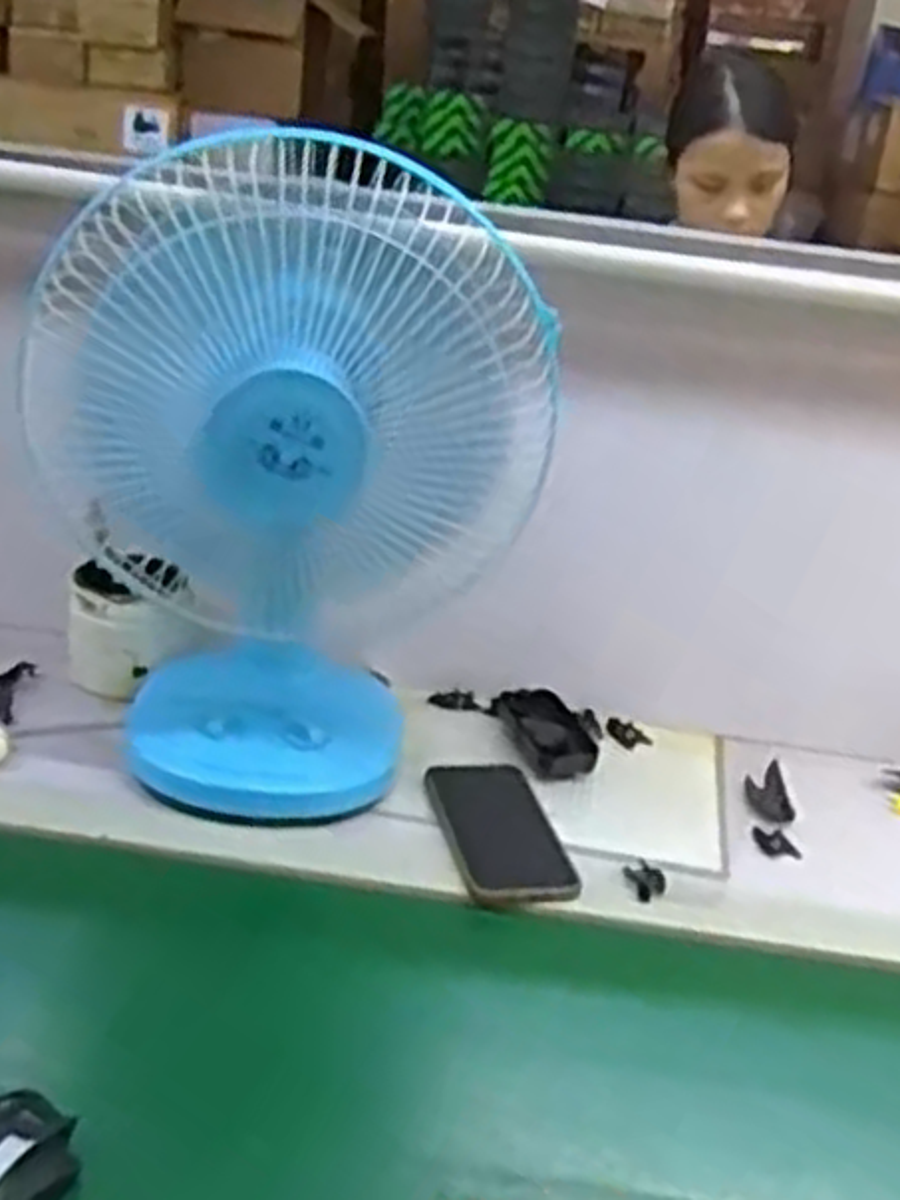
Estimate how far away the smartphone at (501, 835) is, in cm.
95.2
